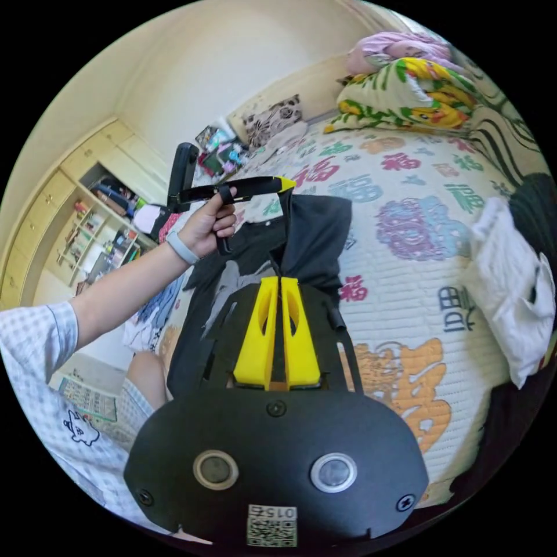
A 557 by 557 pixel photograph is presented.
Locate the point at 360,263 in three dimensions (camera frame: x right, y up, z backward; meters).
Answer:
(0.139, 0.034, -0.263)

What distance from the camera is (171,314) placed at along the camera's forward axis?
618 millimetres

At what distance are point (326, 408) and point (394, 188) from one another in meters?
0.446

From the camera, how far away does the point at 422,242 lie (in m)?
0.209

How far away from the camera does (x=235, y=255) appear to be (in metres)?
0.503

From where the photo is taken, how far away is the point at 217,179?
1761 millimetres

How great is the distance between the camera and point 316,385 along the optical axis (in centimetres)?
5.9

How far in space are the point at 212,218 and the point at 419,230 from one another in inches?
14.10

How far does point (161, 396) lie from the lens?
407 mm

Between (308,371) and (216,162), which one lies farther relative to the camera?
(216,162)

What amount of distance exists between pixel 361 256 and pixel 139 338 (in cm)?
87.8

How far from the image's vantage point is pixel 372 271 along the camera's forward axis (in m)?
0.243

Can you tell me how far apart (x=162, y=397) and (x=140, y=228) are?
1787 mm

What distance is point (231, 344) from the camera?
71mm

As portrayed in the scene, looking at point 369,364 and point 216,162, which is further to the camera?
point 216,162

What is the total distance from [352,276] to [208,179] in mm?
2303

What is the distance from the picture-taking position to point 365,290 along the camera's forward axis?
235mm

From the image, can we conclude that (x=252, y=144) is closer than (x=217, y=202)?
No

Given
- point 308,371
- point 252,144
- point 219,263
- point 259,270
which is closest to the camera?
point 308,371

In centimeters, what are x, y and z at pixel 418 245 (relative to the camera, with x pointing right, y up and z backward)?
(23.4, 6.3, -21.2)

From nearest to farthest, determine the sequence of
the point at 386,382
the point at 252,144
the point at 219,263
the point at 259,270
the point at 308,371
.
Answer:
the point at 308,371, the point at 386,382, the point at 259,270, the point at 219,263, the point at 252,144

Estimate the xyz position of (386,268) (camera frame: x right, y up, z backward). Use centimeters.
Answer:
(17.2, 2.3, -23.1)

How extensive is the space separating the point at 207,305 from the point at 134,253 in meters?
2.302
